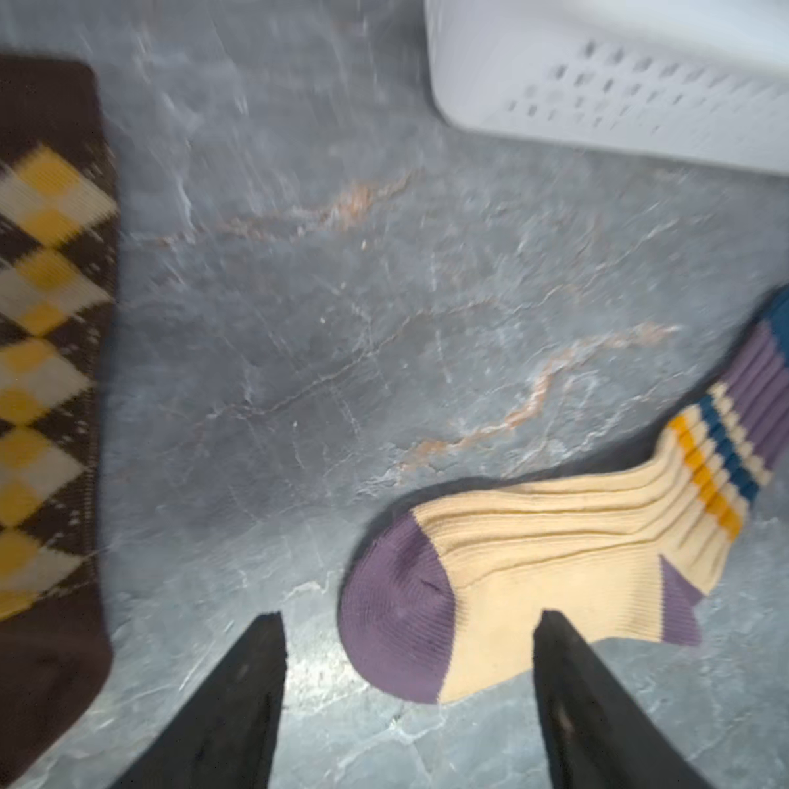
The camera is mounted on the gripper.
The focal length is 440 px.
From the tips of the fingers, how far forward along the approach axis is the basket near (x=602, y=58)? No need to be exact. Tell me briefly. Roughly 11 centimeters ahead of the tips.
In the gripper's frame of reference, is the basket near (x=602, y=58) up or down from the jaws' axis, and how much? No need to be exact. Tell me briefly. Offset is 11 centimeters up.
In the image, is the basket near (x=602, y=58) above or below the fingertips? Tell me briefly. The basket near (x=602, y=58) appears above the fingertips in the image.
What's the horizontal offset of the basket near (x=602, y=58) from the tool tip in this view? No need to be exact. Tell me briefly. Maybe 6 centimeters right.
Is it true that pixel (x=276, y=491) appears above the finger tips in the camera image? Yes.
